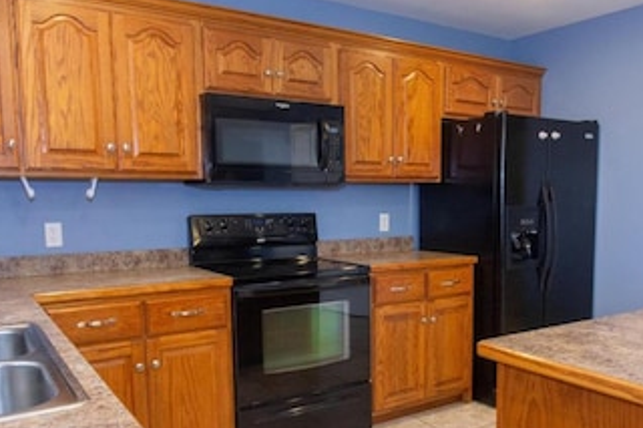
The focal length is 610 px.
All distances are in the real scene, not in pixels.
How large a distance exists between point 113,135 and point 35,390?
1635 millimetres

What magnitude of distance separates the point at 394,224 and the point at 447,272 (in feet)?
2.18

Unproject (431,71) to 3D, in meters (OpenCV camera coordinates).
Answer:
(0.68, -0.86, 3.79)

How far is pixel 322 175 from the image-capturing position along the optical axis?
3.33 meters

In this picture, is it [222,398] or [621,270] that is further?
[621,270]

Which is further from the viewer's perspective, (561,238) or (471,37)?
(471,37)

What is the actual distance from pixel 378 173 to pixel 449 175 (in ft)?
1.72

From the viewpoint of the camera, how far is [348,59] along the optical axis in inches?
138

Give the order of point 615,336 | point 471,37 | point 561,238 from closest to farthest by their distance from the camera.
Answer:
point 615,336 < point 561,238 < point 471,37

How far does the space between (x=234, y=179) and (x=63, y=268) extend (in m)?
0.91

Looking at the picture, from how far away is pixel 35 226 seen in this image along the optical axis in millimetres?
2993

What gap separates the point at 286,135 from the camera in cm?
325

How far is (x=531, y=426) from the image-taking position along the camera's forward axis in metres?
1.37

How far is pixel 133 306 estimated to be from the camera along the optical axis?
263 centimetres

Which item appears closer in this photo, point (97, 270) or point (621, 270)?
point (97, 270)

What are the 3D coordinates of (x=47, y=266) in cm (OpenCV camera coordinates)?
(-128, 26, 299)

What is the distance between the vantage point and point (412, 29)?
4.13 metres

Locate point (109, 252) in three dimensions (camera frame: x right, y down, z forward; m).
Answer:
(-1.04, 0.20, 3.13)

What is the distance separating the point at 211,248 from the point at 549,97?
2.58m

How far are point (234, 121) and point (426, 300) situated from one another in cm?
143

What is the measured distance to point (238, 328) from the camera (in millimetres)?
2816

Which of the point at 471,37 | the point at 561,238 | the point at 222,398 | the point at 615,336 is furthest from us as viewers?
the point at 471,37

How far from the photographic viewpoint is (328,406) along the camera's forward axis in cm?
308
